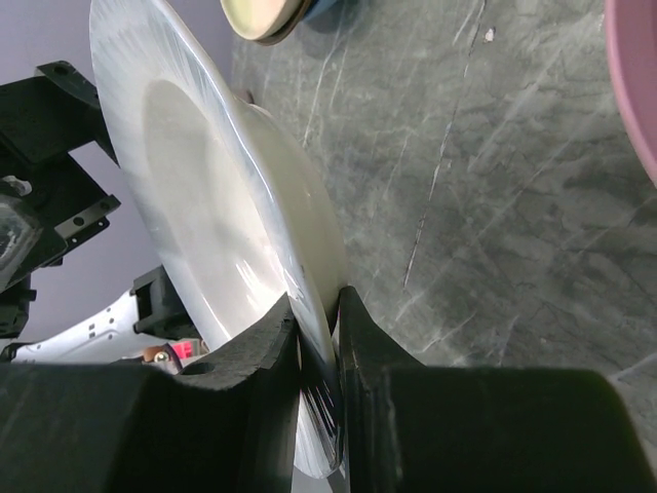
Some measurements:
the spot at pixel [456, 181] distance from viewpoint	20.7 cm.
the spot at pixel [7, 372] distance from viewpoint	3.4 cm.
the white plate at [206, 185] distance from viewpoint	19.7 cm.
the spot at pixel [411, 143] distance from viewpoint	23.7 cm.
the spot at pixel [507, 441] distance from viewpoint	3.0 cm.
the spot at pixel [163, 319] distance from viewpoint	42.6 cm.
